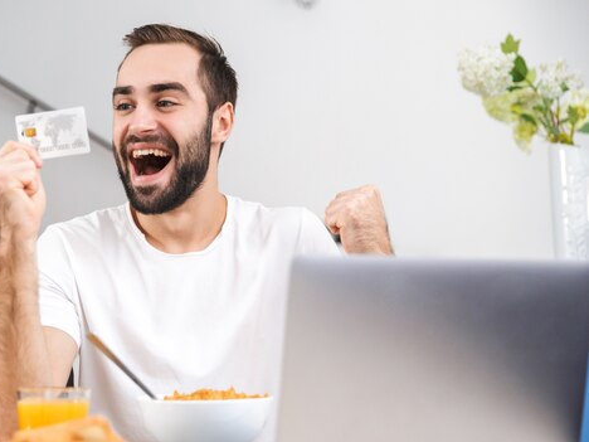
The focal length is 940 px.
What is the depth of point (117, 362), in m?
1.188
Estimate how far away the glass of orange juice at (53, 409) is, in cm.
100.2
